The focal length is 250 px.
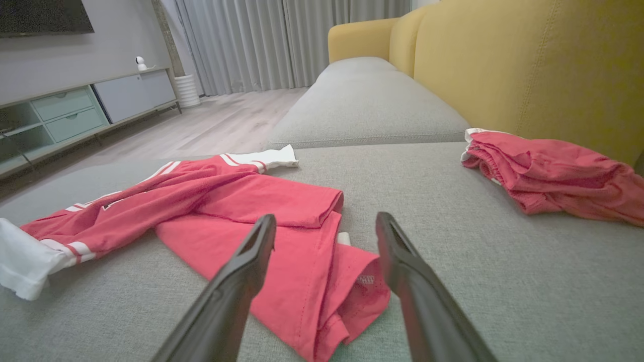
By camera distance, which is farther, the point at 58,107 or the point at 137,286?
the point at 58,107

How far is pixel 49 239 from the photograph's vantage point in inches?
9.92

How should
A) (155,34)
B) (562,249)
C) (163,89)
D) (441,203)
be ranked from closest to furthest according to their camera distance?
(562,249), (441,203), (163,89), (155,34)

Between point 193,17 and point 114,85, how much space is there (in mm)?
1991

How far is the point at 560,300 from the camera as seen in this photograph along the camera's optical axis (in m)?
0.169

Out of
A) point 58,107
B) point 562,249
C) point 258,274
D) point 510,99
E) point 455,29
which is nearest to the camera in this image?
point 258,274

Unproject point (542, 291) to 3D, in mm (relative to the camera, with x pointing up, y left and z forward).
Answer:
(-67, -161, 176)

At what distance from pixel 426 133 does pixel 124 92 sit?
2.645 metres

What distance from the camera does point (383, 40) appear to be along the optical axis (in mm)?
2394

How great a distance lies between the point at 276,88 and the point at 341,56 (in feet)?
4.785

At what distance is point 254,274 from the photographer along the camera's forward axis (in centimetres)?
8.3

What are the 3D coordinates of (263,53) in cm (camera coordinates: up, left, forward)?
(207.2, 82.2, 344.7)

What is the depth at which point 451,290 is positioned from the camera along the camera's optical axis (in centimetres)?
18.4

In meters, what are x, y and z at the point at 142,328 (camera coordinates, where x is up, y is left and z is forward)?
(-0.099, 0.140, 0.187)

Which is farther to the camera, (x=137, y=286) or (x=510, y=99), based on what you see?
(x=510, y=99)

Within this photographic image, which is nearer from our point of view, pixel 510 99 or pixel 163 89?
pixel 510 99

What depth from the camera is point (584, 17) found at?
38.3cm

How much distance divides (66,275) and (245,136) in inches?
68.49

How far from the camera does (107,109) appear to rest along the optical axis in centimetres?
198.3

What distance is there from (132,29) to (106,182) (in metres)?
3.238

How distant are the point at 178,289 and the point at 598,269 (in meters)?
0.344

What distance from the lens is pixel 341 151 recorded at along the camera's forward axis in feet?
1.418

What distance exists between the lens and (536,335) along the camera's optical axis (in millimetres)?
154
